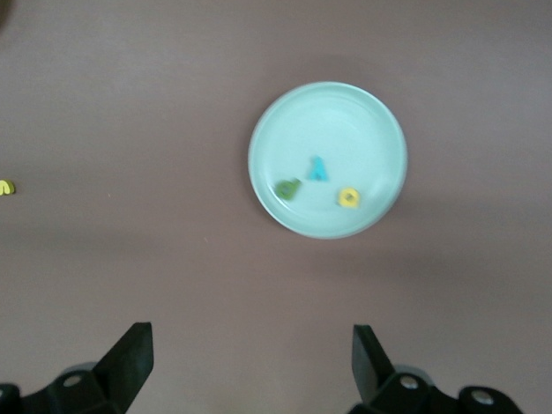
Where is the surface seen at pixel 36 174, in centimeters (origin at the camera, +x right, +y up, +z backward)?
(-32.9, 4.4, -46.6)

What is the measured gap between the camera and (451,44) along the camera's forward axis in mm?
419

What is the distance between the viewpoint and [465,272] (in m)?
0.49

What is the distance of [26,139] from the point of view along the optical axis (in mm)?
455

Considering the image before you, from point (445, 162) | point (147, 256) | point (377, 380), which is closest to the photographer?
point (377, 380)

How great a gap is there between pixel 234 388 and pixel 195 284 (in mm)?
194

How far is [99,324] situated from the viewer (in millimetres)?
525

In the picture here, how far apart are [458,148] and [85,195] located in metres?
0.51

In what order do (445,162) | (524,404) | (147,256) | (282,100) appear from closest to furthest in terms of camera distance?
(282,100)
(445,162)
(147,256)
(524,404)

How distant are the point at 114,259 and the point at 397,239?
0.41 meters

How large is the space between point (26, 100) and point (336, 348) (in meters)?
0.56

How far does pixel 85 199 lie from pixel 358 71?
40.5 cm

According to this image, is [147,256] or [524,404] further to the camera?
[524,404]

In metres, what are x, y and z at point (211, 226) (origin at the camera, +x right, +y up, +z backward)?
(-0.091, -0.028, -0.482)

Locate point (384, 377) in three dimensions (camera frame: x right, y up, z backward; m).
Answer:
(0.036, -0.057, -0.112)

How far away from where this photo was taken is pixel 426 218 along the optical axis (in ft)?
1.55

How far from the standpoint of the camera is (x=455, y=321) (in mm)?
510

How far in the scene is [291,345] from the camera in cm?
52.7

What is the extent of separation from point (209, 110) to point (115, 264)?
0.864 ft

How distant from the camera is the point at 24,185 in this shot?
47.0cm

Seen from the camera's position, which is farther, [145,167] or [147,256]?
[147,256]

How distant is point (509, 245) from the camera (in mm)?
481

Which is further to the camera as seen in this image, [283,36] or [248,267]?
[248,267]
